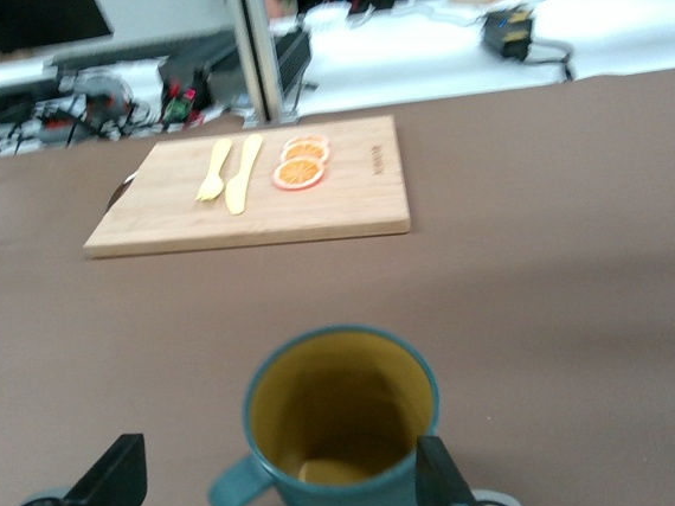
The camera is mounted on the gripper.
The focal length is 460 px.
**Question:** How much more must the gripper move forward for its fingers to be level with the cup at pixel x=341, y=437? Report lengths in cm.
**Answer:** That'd be 10.5 cm.

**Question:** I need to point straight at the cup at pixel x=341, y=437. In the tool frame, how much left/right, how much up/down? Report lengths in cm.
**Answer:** Shift 2.9 cm right and 3.6 cm down.

